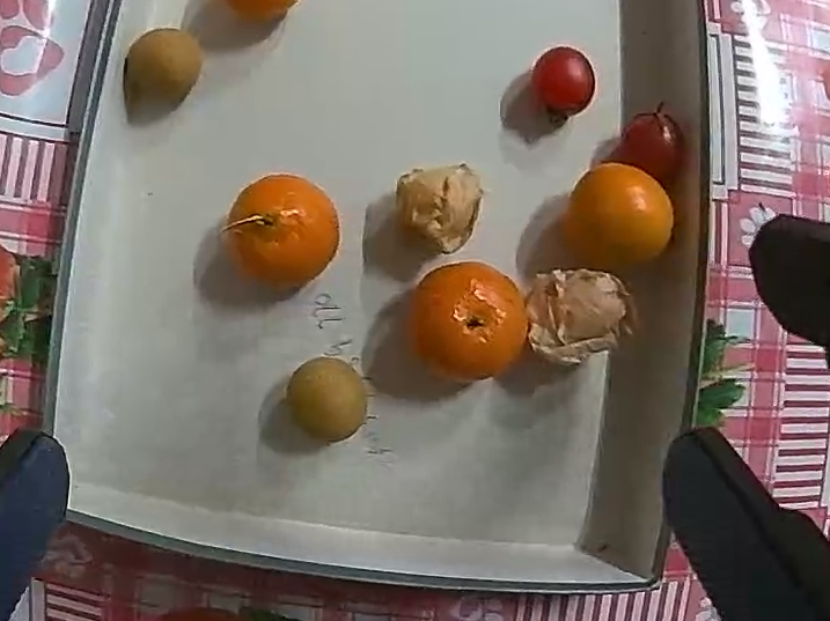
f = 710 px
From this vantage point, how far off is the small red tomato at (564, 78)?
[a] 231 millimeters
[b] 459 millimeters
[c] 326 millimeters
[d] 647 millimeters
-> a
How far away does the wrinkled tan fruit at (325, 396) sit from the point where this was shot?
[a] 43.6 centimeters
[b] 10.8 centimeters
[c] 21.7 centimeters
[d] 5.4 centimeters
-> c
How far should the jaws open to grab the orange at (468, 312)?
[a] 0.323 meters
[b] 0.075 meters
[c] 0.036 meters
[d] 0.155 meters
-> c
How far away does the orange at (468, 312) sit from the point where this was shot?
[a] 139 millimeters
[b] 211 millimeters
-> b
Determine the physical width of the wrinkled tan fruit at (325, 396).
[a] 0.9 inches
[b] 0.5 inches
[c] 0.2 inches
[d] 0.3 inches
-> a
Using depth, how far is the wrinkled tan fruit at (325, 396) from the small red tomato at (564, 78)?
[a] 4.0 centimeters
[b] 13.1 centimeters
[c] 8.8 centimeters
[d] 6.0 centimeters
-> b
